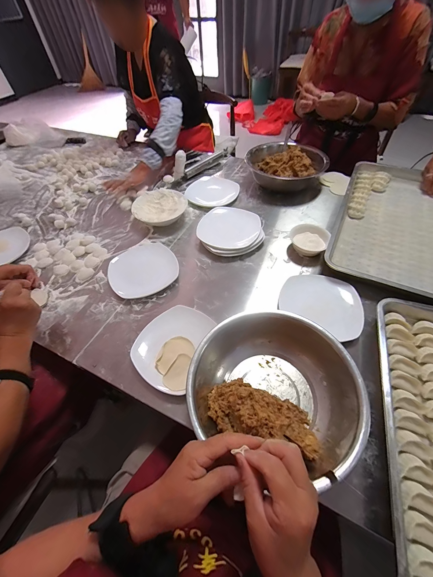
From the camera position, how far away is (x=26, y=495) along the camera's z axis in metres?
0.506

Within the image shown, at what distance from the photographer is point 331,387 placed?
0.436 meters

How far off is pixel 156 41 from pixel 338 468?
4.225 ft

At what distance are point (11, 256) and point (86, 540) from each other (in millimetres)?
722

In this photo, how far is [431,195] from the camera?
79.8cm

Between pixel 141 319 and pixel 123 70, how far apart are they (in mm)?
1104

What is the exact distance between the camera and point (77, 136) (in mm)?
1201

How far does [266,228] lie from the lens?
0.758 meters

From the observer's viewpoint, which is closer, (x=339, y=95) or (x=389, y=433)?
(x=389, y=433)

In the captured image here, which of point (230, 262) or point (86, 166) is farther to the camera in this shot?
point (86, 166)

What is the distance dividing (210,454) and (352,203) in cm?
80.1

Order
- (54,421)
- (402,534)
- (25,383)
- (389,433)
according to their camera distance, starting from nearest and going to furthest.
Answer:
(402,534), (389,433), (25,383), (54,421)

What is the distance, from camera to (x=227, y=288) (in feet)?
2.043

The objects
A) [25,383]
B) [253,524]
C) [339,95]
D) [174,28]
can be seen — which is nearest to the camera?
[253,524]

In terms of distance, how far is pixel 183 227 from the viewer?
30.54 inches

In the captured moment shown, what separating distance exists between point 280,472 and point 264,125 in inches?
114.11

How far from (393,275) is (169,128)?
0.847 m

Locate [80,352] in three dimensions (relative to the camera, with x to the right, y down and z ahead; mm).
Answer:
(-298, 139, 534)

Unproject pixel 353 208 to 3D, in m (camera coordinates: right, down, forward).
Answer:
(0.416, -0.242, 0.740)

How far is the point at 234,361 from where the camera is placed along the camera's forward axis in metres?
0.496

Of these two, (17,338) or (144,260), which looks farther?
(144,260)

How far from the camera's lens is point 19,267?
0.605 meters

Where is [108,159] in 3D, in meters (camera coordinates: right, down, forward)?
(-0.456, -0.546, 1.032)
